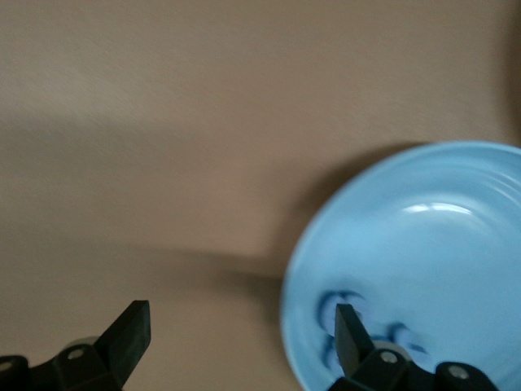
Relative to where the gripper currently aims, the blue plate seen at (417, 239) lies 4.3 inches to the right and 1.3 inches up.
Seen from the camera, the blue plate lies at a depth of 7.9 inches.
